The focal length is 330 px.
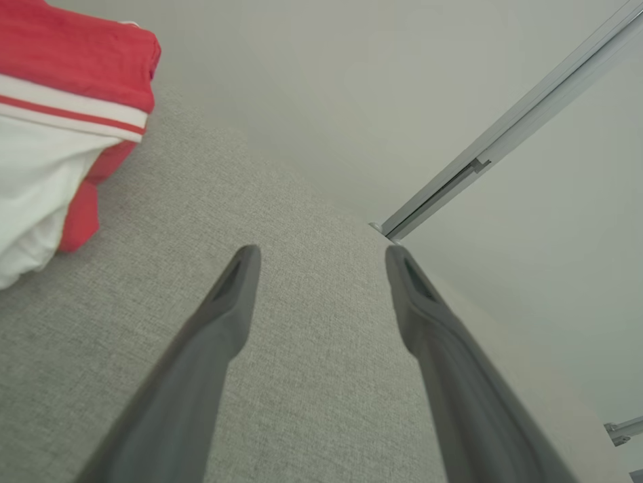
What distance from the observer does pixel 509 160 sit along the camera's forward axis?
64.6cm

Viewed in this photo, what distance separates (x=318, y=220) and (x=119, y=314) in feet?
0.727

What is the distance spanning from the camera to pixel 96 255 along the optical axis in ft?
0.632

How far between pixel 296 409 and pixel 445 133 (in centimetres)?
59.2

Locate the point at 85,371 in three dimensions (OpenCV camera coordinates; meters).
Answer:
(-0.110, 0.061, 0.158)

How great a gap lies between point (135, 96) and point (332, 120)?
53.0 centimetres

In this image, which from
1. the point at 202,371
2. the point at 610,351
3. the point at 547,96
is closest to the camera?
the point at 202,371

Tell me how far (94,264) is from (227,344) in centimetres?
15.1

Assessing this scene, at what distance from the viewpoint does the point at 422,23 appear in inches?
21.21

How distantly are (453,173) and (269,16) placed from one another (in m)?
0.461

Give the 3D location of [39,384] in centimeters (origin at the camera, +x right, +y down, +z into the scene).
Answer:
(-12.2, 6.2, 14.5)

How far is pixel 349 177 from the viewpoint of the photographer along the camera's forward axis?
2.376 feet

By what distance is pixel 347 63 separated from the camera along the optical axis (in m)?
0.593

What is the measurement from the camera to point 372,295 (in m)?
0.333

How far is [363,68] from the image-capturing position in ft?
1.949

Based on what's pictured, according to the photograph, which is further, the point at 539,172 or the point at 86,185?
the point at 539,172

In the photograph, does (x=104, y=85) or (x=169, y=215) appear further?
(x=169, y=215)

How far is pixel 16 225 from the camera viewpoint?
0.443ft

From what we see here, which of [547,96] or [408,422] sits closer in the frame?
[408,422]

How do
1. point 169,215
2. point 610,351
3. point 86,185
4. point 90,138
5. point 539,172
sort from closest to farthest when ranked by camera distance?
point 90,138
point 86,185
point 169,215
point 539,172
point 610,351

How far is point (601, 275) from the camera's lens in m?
0.758

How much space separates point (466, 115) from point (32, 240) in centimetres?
66.1

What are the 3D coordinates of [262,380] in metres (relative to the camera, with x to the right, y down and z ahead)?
(-0.035, 0.085, 0.206)
